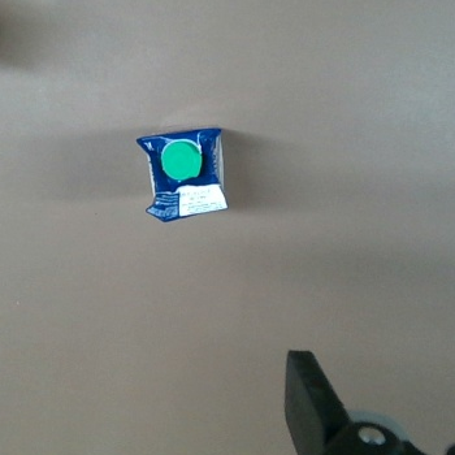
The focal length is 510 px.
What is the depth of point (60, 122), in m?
0.609
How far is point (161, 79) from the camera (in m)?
0.595
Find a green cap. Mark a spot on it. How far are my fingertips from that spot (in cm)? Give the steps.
Where the fingertips would meet: at (138, 378), depth ≈ 16.4 cm
Green cap: at (182, 155), depth ≈ 40.3 cm
Forward = object depth - fingertip depth = 40.3 - 16.4 = 23.9 cm
Right of the fingertips ≈ 2.0 cm
Down from the fingertips ≈ -8.8 cm
Straight-line distance = √(forward² + right² + down²) = √(23.9² + 2.0² + (-8.8)²) = 25.5 cm
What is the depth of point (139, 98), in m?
0.600
